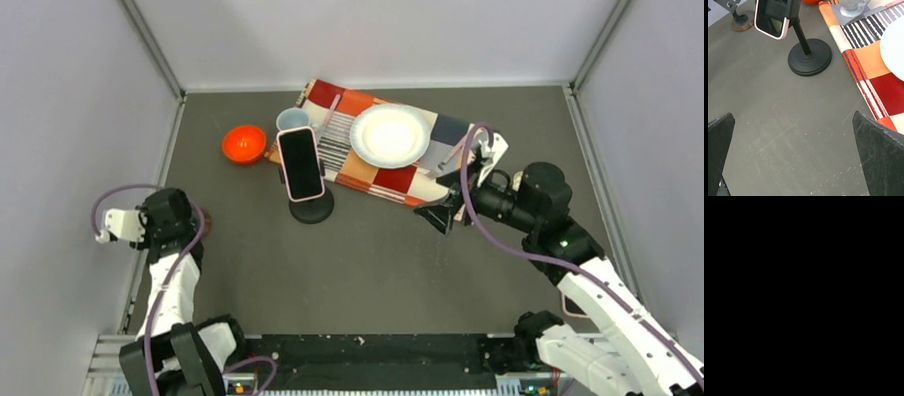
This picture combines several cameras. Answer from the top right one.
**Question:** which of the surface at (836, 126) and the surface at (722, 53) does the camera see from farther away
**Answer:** surface at (722, 53)

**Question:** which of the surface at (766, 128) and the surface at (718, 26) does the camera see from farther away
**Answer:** surface at (718, 26)

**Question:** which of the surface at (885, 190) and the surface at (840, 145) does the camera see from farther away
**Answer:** surface at (840, 145)

